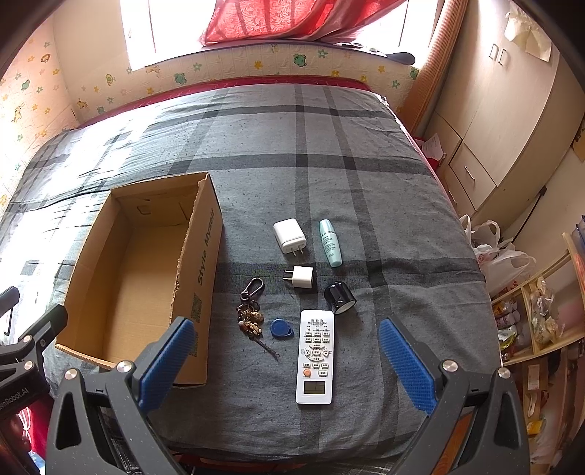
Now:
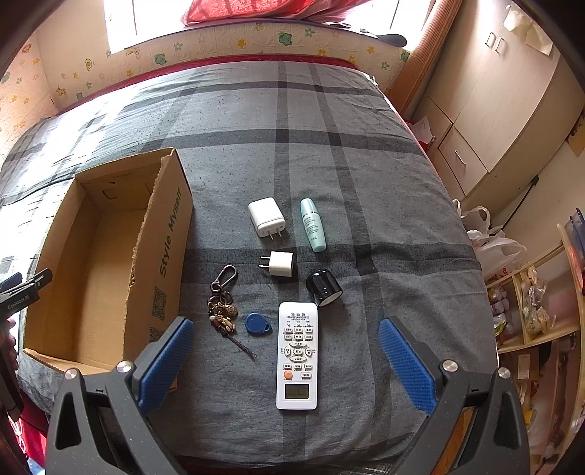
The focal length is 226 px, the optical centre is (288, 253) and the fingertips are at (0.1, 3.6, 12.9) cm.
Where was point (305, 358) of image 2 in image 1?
[323, 358]
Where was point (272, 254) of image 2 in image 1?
[295, 268]
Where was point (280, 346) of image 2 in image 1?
[301, 347]
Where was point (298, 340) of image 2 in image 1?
[317, 342]
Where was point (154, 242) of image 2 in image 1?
[194, 256]
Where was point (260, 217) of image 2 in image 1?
[283, 236]
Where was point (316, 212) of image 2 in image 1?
[333, 232]
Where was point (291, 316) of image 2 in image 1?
[311, 322]
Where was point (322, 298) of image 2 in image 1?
[338, 306]
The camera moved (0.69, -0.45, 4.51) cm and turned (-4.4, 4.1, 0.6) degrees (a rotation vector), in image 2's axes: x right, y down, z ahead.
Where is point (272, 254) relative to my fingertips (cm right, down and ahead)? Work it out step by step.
Match in image 1: (295, 268)
Lens distortion: small
With the camera's turn undone = (295, 268) rotated by (4.4, -4.1, -0.6) degrees = (279, 251)
Shift in x = 279 - 272 = 7 px, too small to triangulate
Depth by eye ≈ 29.7 cm
Right of the camera = (x - centre x) · depth / focal length = (272 - 288) · 29.7 / 226 = -2.1 cm
Down from the camera = (y - centre y) · depth / focal length = (254 - 253) · 29.7 / 226 = 0.1 cm
From the fingertips = (right, down, depth) - fingertips = (-2.1, 0.1, 29.7) - (0.1, 3.6, 12.9) = (-2.2, -3.5, 16.8) cm
Between the fingers? no
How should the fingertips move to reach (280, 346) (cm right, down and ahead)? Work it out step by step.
Match in image 1: (301, 347)
Lens distortion: too large to triangulate
Depth by eye ≈ 24.9 cm
Right of the camera ≈ -0.9 cm
Down from the camera ≈ 10.9 cm
From the fingertips = (right, down, depth) - fingertips = (-0.9, 10.9, 24.9) - (0.1, 3.6, 12.9) = (-1.0, 7.3, 12.0) cm
Between the fingers? no
